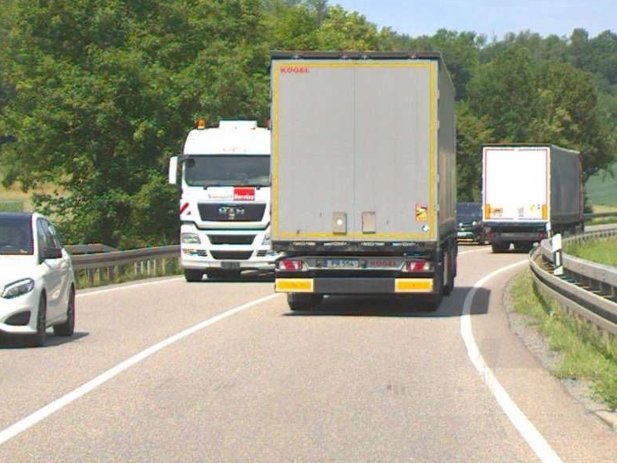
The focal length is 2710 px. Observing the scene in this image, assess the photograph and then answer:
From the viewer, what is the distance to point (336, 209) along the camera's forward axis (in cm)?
3998

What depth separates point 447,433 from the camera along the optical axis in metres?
19.5

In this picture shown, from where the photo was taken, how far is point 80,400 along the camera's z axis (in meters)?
22.0

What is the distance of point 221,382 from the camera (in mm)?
25041

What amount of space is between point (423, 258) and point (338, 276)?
152 centimetres

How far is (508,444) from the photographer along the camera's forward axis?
1842 centimetres

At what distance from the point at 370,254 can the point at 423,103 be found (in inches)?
170

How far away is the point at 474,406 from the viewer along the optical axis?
73.1ft

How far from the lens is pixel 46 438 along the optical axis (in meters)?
18.5

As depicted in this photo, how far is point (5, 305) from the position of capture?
31304mm

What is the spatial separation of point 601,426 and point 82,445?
442cm

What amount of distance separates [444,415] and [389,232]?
1900 cm

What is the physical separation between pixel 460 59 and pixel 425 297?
12.2ft

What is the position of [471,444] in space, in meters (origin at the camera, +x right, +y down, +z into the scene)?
(1.10, 1.44, 18.41)

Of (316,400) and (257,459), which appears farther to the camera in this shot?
(316,400)

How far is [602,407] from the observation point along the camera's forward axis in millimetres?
22434

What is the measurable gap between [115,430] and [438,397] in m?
4.78

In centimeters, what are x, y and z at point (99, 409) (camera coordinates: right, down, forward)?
(-164, 139, 2124)

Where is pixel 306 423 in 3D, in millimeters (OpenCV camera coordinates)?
(-15, 1422, 20277)
